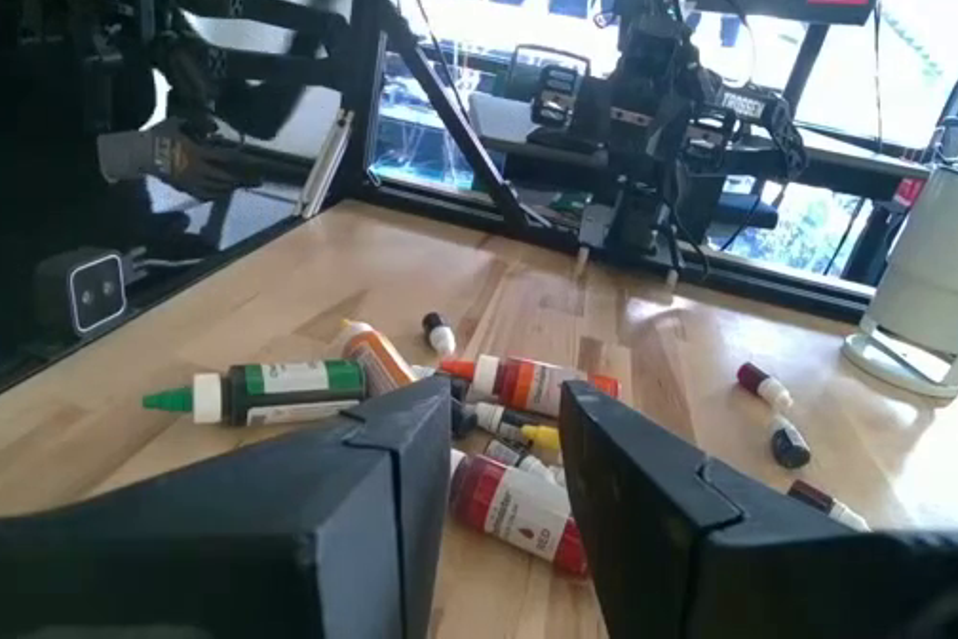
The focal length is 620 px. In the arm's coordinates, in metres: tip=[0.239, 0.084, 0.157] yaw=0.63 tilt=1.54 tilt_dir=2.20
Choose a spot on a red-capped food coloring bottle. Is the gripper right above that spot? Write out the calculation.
Red-capped food coloring bottle: at (508, 504)
Where the gripper would land: below the image
Gap right in the image ~ 0.038 m
Gap up in the image ~ 0.144 m
Image right, in the arm's axes = (cos(yaw), sin(yaw)) = (cos(0.63), sin(0.63)) = (0.808, 0.589)
Image up, in the arm's axes = (-sin(yaw), cos(yaw)) = (-0.589, 0.808)
Move = gap right * image right + gap up * image up = 0.038 * (0.808, 0.589) + 0.144 * (-0.589, 0.808) = (-0.054, 0.139) m
New position = tip + move = (0.239, 0.084) + (-0.054, 0.139) = (0.185, 0.223) m
Length of the move = sqrt((-0.054)**2 + 0.139**2) = 0.149 m
Lined up (within 0.02 m)? 0.149 >= 0.02, so no
